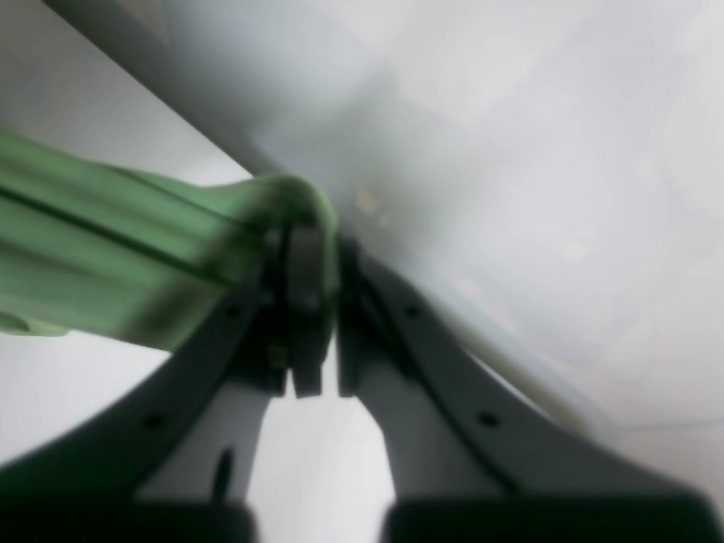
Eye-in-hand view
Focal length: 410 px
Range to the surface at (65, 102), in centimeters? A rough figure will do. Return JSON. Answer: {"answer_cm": 41}
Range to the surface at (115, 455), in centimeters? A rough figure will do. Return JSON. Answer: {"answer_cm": 5}
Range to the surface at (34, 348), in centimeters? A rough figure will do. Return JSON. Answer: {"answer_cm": 33}
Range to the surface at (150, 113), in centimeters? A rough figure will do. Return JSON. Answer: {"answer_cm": 45}
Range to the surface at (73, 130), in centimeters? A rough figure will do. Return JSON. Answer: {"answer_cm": 40}
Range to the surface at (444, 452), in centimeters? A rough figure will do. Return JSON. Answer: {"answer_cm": 6}
